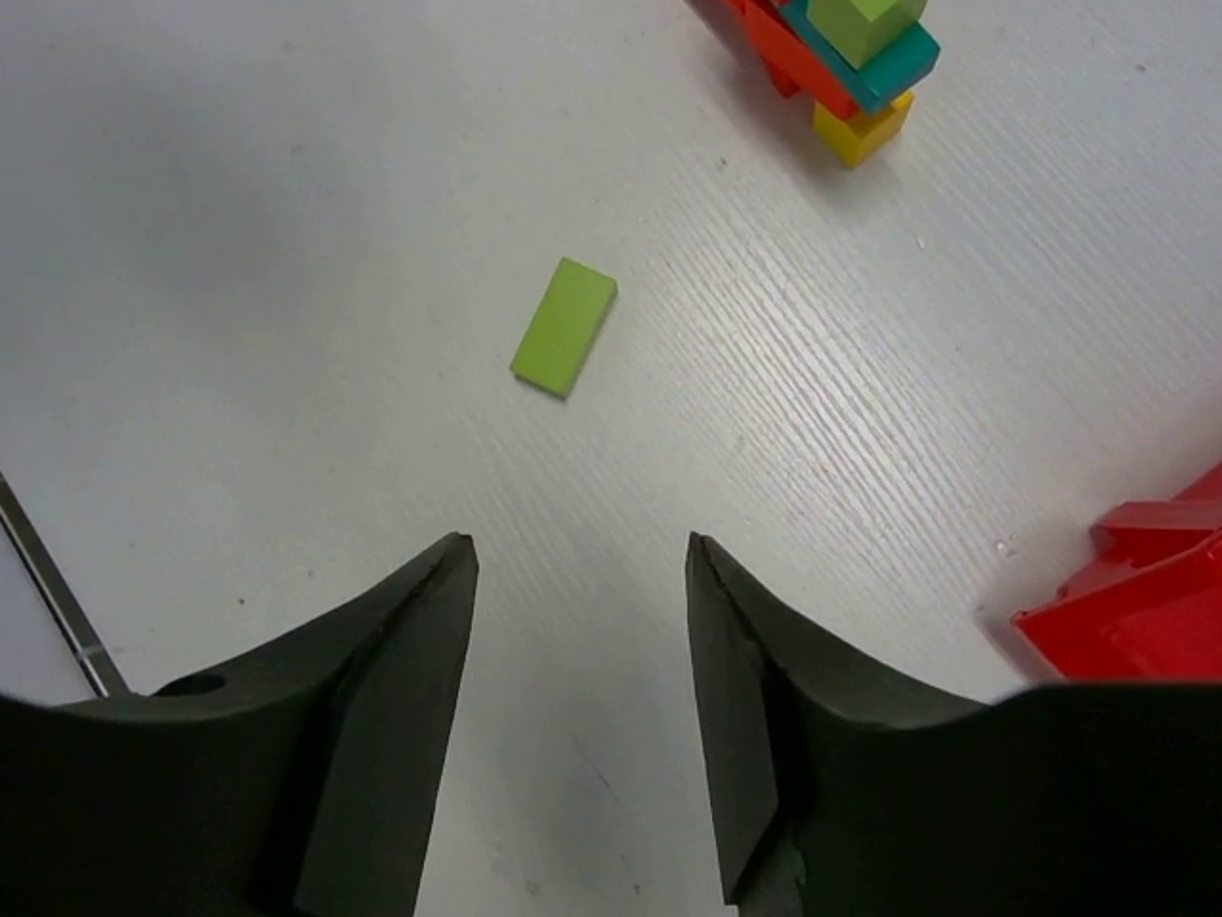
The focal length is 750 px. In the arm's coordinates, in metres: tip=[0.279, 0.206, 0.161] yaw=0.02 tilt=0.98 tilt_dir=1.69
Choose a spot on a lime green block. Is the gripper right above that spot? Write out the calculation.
Lime green block: at (566, 323)
Where the gripper would land: (652, 545)
Offset right in the image ≈ -0.034 m
Offset up in the image ≈ 0.088 m
Image right, in the arm's axes = (cos(yaw), sin(yaw)) = (cos(0.02), sin(0.02)) = (1.000, 0.020)
Image up, in the arm's axes = (-sin(yaw), cos(yaw)) = (-0.020, 1.000)
Move = offset right * image right + offset up * image up = -0.034 * (1.000, 0.020) + 0.088 * (-0.020, 1.000) = (-0.036, 0.087) m
New position = tip + move = (0.279, 0.206) + (-0.036, 0.087) = (0.243, 0.293) m
Length of the move = sqrt((-0.036)^2 + 0.087^2) = 0.094 m
Lined up (within 0.02 m)? 0.094 >= 0.02, so no
